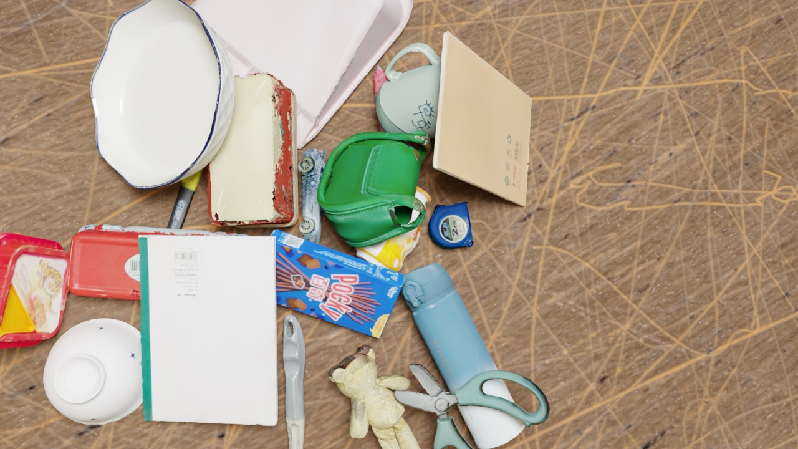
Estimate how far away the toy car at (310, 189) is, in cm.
67.8
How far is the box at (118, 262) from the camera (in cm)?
65.3
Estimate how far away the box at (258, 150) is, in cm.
64.8
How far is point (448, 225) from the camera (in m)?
0.70
